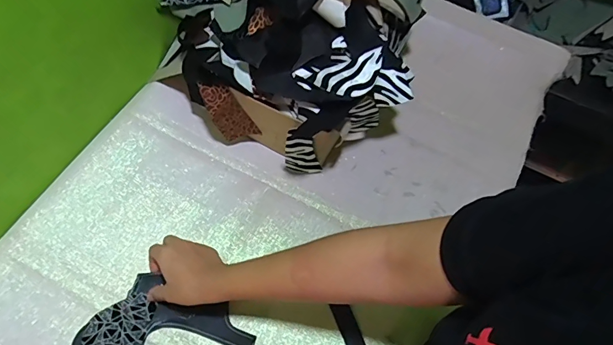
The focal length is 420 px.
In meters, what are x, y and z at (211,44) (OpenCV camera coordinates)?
(-0.129, -0.173, 0.576)

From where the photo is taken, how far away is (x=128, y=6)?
0.61 meters

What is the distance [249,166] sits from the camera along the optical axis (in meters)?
0.65

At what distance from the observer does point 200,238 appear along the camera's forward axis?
587 mm

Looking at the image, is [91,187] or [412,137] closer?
[91,187]

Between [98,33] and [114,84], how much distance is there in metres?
0.09

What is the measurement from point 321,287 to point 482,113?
1.597ft

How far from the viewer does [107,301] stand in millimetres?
534

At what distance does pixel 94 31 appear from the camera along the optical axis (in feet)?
1.86

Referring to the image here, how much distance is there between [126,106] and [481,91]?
59.5cm

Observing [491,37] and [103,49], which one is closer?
[103,49]

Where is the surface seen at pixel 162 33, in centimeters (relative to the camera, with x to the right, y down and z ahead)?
(-23.4, -22.4, 68.1)

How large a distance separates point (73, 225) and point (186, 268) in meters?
0.21

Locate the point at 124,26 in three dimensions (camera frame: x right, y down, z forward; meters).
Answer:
(-0.266, -0.213, 0.615)

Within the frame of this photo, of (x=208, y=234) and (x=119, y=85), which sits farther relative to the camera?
(x=119, y=85)

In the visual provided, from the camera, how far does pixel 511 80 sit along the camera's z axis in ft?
2.49

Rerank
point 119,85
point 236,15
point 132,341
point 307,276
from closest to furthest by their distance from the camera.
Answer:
point 307,276
point 132,341
point 236,15
point 119,85

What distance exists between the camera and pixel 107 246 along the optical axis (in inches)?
22.41

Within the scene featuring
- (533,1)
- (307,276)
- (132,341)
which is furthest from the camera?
(533,1)

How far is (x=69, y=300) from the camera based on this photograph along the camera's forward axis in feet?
1.73

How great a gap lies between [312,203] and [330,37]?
0.767ft

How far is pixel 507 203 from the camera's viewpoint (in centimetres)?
30.0

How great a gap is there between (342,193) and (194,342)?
29.0 centimetres
